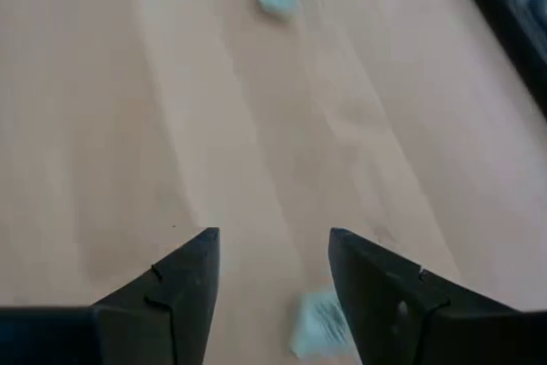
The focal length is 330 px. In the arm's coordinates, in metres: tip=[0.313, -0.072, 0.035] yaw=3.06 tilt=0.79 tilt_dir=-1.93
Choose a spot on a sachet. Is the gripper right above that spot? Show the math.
Sachet: at (320, 321)
Spot straight below the gripper: (234, 264)
Offset right in the image ≈ 0.042 m
Offset up in the image ≈ -0.026 m
Image right, in the arm's axes = (cos(yaw), sin(yaw)) = (cos(3.06), sin(3.06)) = (-0.997, 0.082)
Image up, in the arm's axes = (-sin(yaw), cos(yaw)) = (-0.082, -0.997)
Move = offset right * image right + offset up * image up = 0.042 * (-0.997, 0.082) + (-0.026) * (-0.082, -0.997) = (-0.040, 0.029) m
New position = tip + move = (0.313, -0.072) + (-0.040, 0.029) = (0.273, -0.043) m
Distance to move = sqrt((-0.040)^2 + 0.029^2) = 0.049 m
Lined up (within 0.02 m)? 0.049 >= 0.02, so no
